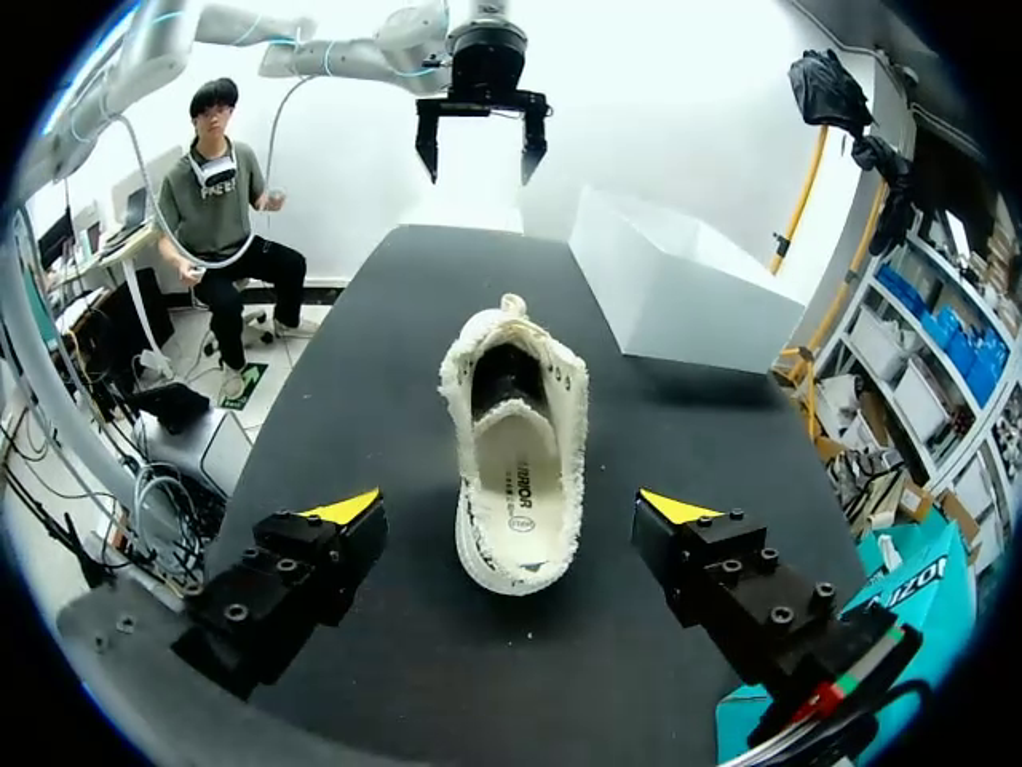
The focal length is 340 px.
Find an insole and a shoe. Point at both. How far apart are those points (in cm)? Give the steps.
Insole: at (519, 502), depth ≈ 20.9 cm
Shoe: at (513, 384), depth ≈ 24.0 cm
Difference across the image ≈ 7.7 cm
Depth difference = 24.0 − 20.9 = 3.1 cm
Total distance = √(difference across the image² + depth difference²) = √(7.7² + 3.1²) = 8.3 cm
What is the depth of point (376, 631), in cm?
15.3
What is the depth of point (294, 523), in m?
0.066
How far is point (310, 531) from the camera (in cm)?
6.4
